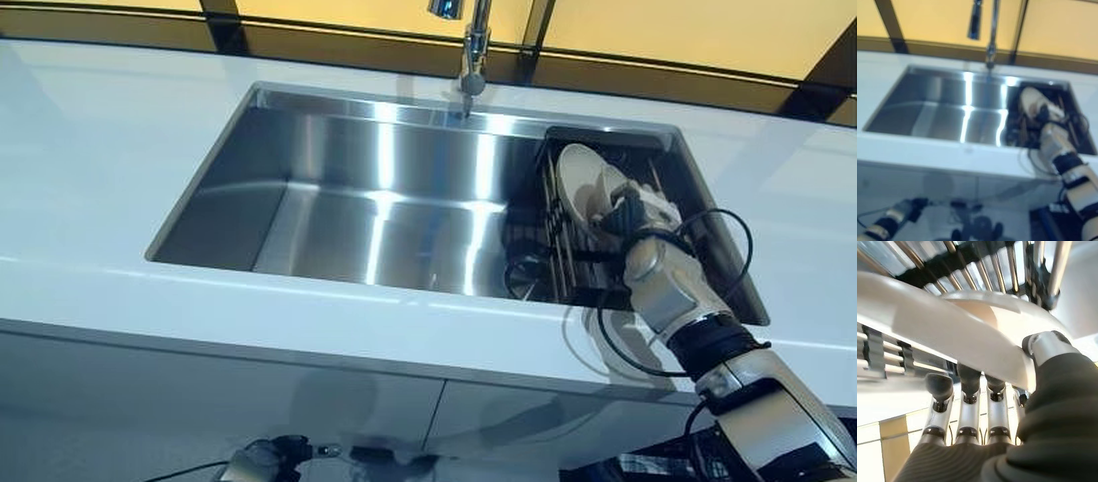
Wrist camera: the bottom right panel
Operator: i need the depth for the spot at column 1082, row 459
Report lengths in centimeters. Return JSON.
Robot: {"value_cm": 3.9}
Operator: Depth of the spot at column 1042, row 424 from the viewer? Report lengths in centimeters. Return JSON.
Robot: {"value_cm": 4.9}
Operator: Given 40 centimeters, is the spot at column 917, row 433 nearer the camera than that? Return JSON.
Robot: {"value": false}
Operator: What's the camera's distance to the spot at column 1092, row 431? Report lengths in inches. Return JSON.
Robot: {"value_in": 1.6}
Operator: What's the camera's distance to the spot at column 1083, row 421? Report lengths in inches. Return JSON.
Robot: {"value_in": 1.7}
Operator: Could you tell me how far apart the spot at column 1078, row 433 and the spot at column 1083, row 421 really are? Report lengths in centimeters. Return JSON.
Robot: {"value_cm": 0.4}
